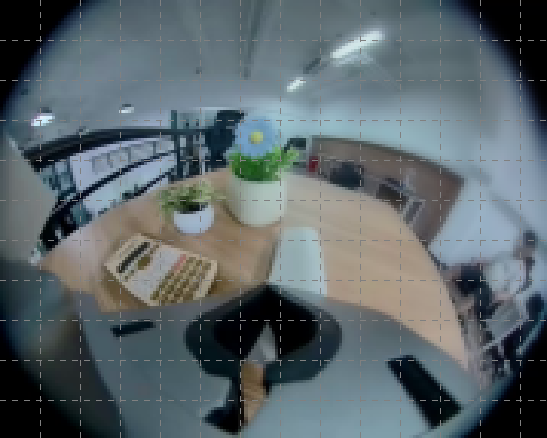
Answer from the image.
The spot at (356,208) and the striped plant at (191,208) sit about 0.46m from each other.
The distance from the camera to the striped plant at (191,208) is 0.19m.
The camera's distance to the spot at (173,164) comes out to 3.34m.
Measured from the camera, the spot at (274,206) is 0.22m away.
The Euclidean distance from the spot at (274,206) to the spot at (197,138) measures 7.19m.
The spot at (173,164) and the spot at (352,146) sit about 5.43m from each other.
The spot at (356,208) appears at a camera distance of 0.38m.
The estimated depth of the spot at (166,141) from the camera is 3.91m.
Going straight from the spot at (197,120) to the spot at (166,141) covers 1.72m.
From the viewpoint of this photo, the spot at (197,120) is 4.47m away.
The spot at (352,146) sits 2.97m from the camera.
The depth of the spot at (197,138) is 5.06m.
